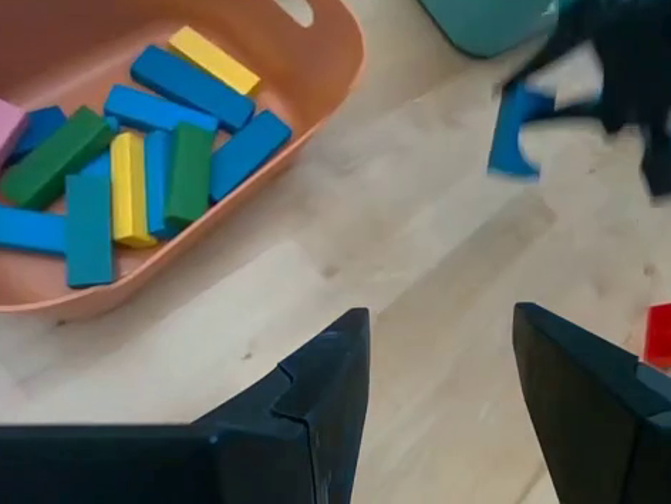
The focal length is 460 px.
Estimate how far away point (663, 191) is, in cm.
27.3
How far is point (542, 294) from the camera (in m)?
0.450
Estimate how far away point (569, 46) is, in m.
0.272
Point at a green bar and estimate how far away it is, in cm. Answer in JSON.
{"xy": [33, 182], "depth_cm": 28.3}
